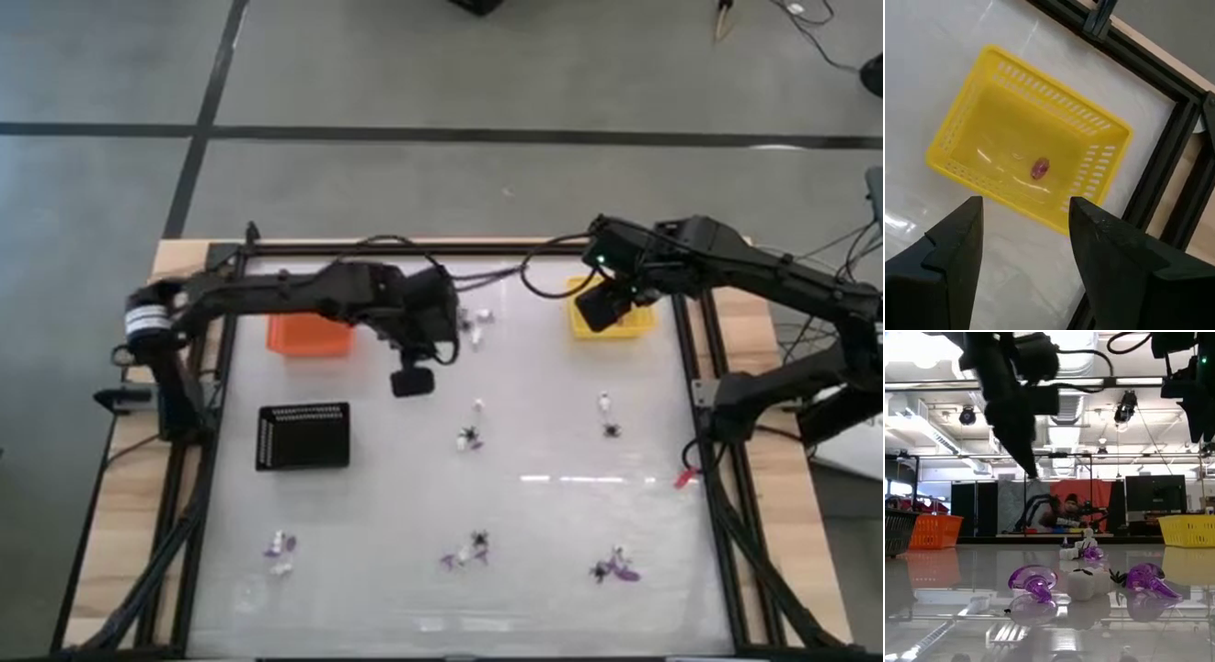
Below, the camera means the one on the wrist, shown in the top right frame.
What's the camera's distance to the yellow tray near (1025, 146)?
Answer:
12.0 in
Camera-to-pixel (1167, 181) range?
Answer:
13.5 in
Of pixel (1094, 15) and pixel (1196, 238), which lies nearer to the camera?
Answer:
pixel (1094, 15)
